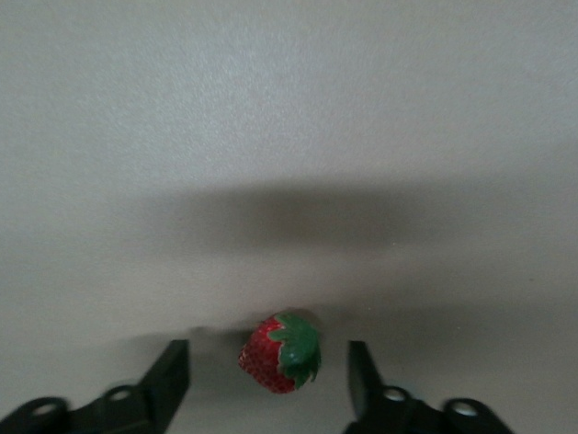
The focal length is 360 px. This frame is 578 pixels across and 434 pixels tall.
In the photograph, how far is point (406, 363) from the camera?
0.552ft

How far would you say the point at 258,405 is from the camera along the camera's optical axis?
17.2 centimetres

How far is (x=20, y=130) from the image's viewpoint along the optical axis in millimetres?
149

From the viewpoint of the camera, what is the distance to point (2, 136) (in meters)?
0.149

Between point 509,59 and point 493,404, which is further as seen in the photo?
point 493,404

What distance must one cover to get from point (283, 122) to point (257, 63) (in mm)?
25

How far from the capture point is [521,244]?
158mm

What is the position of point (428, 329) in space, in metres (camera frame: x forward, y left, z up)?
(0.165, -0.065, -0.053)

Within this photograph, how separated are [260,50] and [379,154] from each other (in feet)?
0.212

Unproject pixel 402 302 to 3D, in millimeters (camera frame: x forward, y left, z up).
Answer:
(163, -52, -39)

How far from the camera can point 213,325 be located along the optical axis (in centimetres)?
16.4

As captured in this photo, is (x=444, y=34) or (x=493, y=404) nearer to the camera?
(x=444, y=34)

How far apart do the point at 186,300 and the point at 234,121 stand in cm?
8.2

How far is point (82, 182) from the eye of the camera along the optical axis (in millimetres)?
152

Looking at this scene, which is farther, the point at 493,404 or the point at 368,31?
the point at 493,404

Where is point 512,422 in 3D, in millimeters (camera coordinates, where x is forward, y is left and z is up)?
(174, -111, -102)

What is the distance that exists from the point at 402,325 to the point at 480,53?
0.121 m

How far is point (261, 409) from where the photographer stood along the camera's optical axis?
0.564 ft

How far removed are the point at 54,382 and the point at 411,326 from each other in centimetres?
17.1

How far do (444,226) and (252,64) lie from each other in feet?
0.352

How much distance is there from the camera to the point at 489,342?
0.167 metres
